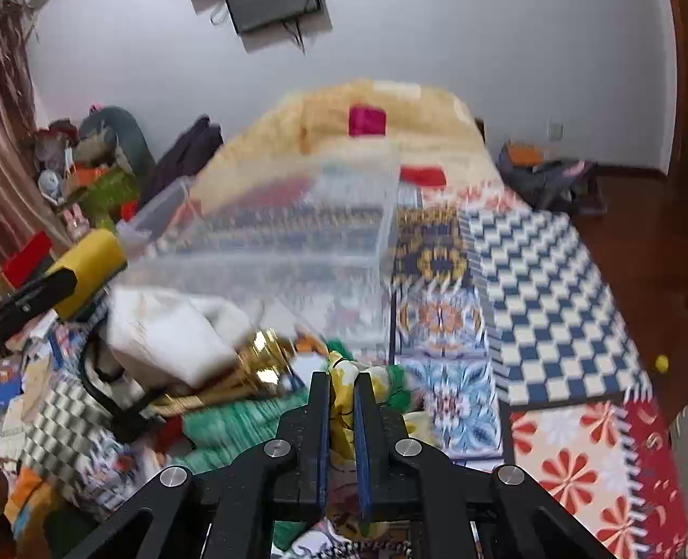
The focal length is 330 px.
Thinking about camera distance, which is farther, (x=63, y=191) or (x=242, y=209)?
(x=63, y=191)

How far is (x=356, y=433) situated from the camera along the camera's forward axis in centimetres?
8.4

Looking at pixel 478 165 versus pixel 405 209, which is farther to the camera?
pixel 478 165

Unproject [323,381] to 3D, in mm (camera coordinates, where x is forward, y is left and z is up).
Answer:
(106, 7, -34)

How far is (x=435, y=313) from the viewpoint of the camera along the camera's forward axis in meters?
0.23

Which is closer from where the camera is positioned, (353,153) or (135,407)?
(135,407)

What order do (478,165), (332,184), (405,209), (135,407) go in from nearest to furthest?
(135,407), (405,209), (332,184), (478,165)

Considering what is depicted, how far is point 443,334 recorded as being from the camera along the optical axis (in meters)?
0.22

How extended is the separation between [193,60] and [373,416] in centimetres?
180.0

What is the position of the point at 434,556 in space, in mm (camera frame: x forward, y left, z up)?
(39, -15, -45)

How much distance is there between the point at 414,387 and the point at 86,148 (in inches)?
81.74

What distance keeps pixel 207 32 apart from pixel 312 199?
148.2 cm

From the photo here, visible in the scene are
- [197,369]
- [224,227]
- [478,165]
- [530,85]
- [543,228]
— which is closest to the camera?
[197,369]

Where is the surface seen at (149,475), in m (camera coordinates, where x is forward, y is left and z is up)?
(0.160, 0.126, -0.125)

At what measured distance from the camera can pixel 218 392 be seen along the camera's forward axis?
0.14 meters

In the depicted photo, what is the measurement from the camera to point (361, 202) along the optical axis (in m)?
0.36

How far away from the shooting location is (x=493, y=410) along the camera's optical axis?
169 millimetres

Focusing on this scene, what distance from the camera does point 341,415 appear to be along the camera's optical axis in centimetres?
9.9

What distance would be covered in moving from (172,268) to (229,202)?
0.19 metres

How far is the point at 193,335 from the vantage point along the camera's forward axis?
0.468ft

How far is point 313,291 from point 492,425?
0.527 feet

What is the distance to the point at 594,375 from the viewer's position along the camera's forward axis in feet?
0.55

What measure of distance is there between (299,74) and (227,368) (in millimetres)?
1563
